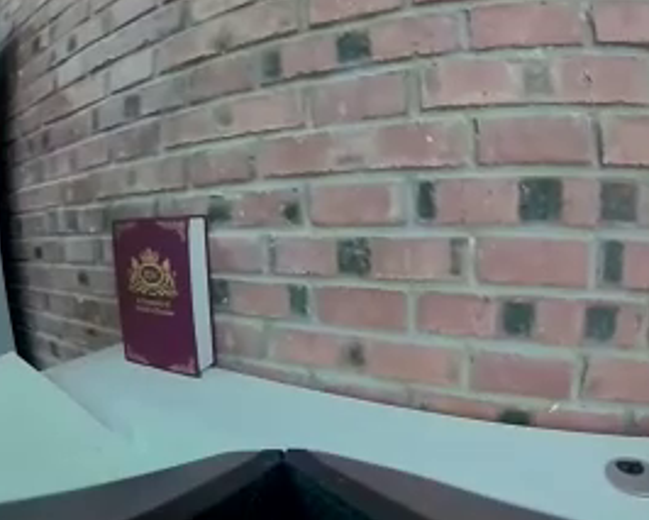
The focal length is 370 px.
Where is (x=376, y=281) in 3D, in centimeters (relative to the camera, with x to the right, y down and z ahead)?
(5.7, 2.4, 40.0)

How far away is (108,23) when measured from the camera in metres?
0.51

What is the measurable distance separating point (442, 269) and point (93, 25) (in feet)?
2.29

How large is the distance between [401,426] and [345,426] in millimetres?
59

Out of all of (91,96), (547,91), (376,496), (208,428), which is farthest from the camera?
(91,96)

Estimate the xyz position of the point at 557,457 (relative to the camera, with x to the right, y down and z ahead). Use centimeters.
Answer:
(21.7, 17.8, 28.8)

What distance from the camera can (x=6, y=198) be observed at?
720 mm

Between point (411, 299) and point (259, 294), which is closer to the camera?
point (411, 299)

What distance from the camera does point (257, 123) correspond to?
429mm

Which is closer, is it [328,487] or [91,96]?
[328,487]

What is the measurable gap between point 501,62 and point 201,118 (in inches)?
14.33

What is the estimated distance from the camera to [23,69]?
631mm

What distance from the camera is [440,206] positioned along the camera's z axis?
0.36 meters

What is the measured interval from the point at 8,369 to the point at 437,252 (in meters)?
0.55

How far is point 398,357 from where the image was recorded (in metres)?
0.40

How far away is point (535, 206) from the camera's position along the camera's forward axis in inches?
12.99

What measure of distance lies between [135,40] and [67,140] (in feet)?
0.81

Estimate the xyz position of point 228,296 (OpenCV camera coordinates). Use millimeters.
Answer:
(-129, 49, 481)

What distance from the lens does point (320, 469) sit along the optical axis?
0.304 feet

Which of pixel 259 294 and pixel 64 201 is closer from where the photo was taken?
pixel 259 294

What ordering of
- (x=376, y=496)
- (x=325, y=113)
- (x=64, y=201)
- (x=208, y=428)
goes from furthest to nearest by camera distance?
(x=64, y=201), (x=325, y=113), (x=208, y=428), (x=376, y=496)

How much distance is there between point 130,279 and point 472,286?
1.460 feet

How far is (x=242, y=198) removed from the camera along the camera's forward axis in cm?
45.2
